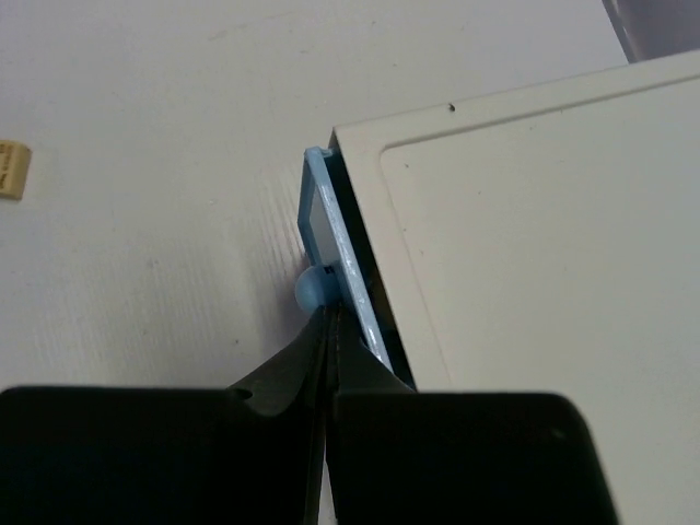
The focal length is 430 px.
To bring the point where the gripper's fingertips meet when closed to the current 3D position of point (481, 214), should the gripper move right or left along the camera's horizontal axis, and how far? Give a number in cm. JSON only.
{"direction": "right", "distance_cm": 4.5}

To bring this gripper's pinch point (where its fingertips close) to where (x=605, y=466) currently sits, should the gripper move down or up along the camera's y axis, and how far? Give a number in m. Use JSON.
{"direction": "down", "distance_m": 0.039}

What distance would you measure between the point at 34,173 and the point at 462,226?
10.48 inches

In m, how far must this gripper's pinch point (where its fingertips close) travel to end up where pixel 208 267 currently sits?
0.14

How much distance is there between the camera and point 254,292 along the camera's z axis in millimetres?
265

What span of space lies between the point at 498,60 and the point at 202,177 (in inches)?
9.34

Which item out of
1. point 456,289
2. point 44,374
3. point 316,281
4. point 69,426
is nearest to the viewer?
point 69,426

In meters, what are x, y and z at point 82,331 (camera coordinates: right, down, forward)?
(-0.156, 0.037, 0.246)

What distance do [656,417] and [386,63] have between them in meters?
0.28

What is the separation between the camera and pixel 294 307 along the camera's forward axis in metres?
0.27

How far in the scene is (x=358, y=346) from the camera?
0.348 ft

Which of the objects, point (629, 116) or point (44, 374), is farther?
point (44, 374)

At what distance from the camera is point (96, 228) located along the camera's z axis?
258 mm

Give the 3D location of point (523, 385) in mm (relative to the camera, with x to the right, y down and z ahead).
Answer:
(48, 32, 118)

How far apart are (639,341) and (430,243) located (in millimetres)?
70

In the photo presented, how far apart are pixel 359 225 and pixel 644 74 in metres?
0.11

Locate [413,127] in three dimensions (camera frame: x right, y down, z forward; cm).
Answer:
(1.9, -4.2, 12.6)

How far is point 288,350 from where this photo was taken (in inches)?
4.04

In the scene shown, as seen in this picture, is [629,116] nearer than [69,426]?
No

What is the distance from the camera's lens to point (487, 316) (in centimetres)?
12.0

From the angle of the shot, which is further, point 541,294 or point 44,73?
point 44,73

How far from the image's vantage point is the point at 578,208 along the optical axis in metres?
0.13

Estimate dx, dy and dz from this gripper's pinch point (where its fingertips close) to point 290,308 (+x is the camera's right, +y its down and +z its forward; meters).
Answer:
(-0.031, 0.008, 0.117)

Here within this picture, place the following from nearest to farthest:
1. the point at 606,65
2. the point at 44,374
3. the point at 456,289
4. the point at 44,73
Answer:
1. the point at 456,289
2. the point at 44,374
3. the point at 44,73
4. the point at 606,65

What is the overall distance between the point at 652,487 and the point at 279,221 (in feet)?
0.73

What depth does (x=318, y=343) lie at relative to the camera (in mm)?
108

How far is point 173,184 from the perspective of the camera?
10.64 inches
